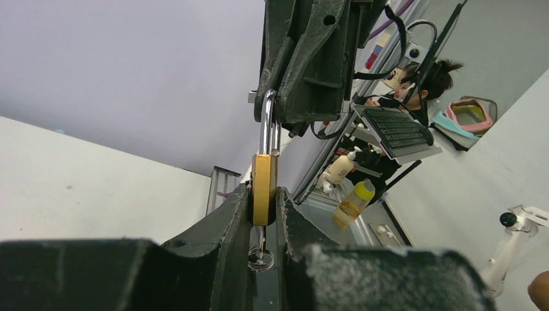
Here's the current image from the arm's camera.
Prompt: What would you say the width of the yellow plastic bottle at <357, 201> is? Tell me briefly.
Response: About 7.2 centimeters.

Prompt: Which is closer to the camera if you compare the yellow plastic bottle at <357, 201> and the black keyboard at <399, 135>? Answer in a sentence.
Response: The black keyboard is nearer the lens.

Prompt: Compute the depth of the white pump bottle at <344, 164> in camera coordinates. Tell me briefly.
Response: Looks like 120.1 centimeters.

